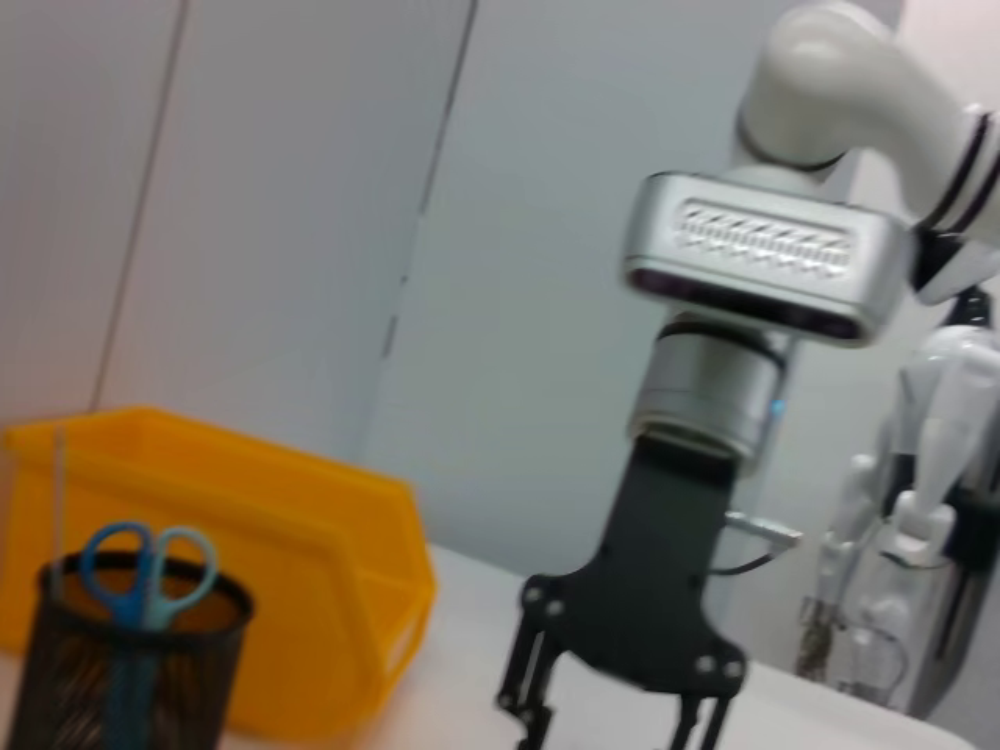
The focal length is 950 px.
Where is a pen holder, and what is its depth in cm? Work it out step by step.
Location: (105, 686)
Edges: (29, 650), (233, 678)
Size in pixels = sqrt((233 - 29)**2 + (678 - 650)**2) = 206 px
Physical size ~ 7.3 cm
Distance from the camera = focal length * physical size / size in pixels = 950 * 7.3 / 206 = 33.7 cm
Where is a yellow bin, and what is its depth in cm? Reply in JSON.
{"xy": [321, 535], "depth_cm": 45.9}
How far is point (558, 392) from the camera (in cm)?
92.9
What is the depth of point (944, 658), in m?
1.869
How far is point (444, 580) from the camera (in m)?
0.813
